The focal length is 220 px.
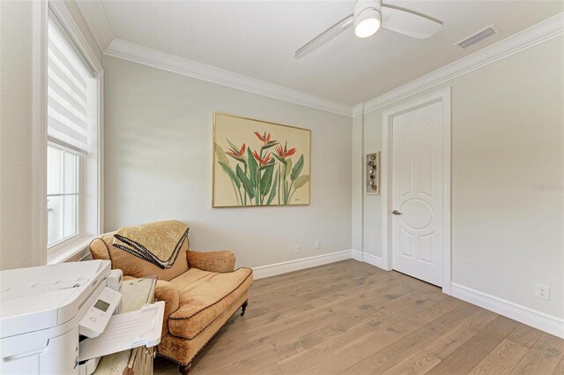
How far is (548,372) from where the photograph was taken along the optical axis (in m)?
1.45

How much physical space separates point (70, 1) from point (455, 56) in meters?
3.27

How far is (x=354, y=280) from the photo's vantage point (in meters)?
2.84

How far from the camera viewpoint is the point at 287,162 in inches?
120

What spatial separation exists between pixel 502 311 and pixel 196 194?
10.6 feet

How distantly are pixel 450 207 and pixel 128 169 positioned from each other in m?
3.42

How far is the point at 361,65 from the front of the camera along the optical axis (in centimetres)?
246

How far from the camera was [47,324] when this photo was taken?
1.82 feet

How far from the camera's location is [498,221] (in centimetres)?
213

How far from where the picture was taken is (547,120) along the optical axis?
1.87 m

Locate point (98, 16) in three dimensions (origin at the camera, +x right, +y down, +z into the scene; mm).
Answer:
(-1419, -1320, 1718)

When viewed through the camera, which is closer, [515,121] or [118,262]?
[118,262]

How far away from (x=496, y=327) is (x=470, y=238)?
2.63 ft

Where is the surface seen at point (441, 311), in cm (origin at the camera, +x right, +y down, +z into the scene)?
(154, 120, 215)

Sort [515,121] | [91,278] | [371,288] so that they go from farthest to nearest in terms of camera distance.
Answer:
[371,288] → [515,121] → [91,278]

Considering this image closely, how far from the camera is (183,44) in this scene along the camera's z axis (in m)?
2.15

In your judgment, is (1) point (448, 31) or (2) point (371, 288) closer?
(1) point (448, 31)

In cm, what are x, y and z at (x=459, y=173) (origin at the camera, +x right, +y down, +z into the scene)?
(193, -15, 241)

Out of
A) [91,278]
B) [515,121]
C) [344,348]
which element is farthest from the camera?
[515,121]

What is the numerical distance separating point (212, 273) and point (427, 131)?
2962 millimetres

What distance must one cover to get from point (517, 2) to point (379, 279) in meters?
2.86

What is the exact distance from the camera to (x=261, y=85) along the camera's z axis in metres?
2.85

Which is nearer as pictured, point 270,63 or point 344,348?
point 344,348
